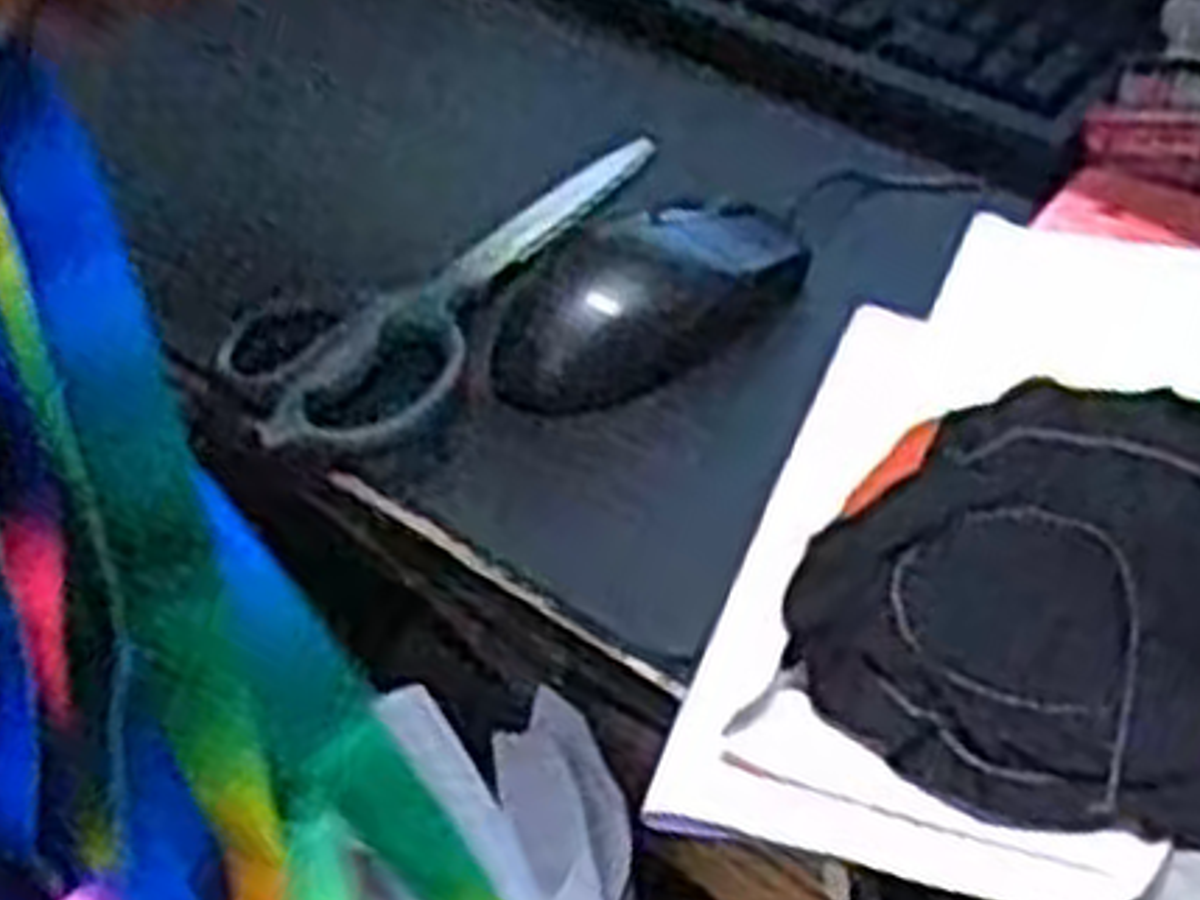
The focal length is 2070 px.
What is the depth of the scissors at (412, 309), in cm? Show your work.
Edges: (214, 359), (655, 152)
Actual size across the line of sight ~ 15.7 cm
Size in pixels = sqrt((655 - 214)**2 + (359 - 152)**2) = 487 px
Depth = focal length * actual size / size in pixels = 2070 * 15.7 / 487 = 66.7 cm
